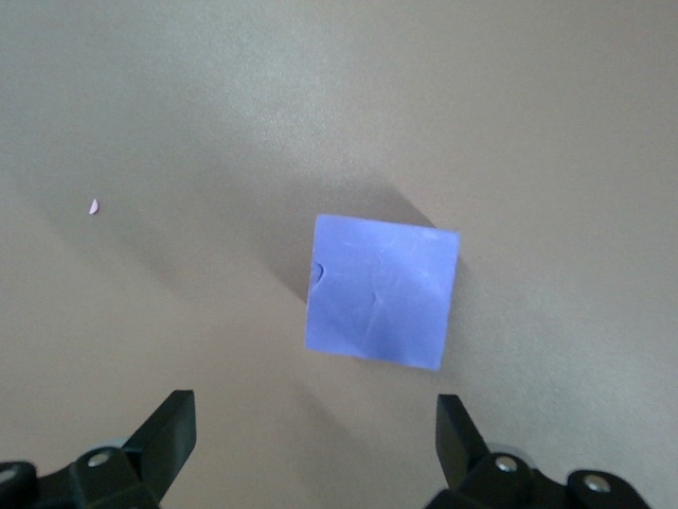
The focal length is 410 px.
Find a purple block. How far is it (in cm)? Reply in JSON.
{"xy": [382, 276], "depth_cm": 17.5}
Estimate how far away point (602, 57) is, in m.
0.21
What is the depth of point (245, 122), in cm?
22.8
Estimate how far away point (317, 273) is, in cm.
17.8
